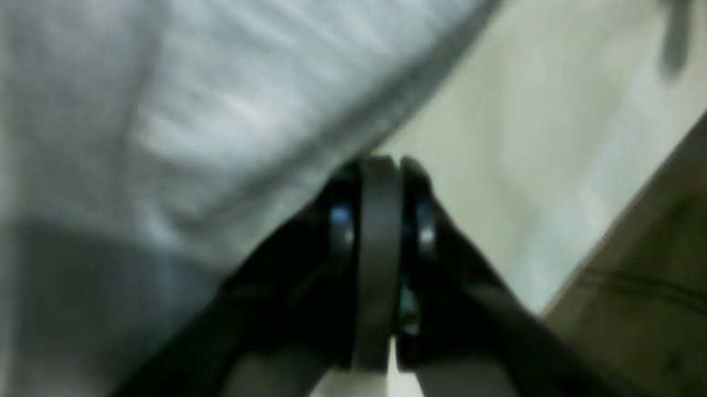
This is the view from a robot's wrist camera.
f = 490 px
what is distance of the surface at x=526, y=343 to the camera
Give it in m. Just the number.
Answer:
0.067
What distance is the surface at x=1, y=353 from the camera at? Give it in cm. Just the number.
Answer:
9.8
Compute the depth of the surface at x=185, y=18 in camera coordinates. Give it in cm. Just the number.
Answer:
10.2
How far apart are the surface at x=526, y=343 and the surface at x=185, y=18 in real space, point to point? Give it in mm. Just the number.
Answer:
88
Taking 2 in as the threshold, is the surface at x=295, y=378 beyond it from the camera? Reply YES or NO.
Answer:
YES
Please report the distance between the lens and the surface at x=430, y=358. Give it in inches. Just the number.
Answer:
3.6
